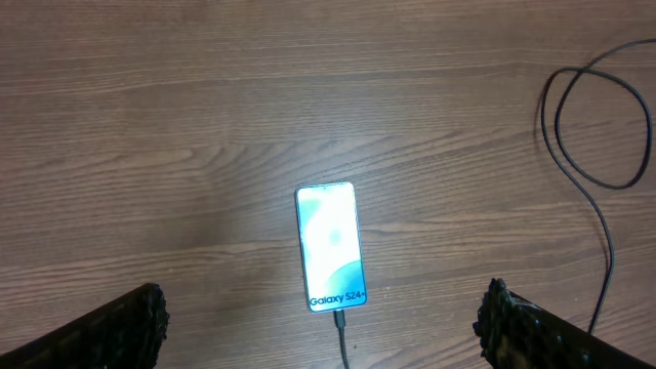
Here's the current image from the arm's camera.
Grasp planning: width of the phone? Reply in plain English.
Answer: Approximately 0.074 m.
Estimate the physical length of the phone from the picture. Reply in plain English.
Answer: About 0.158 m.
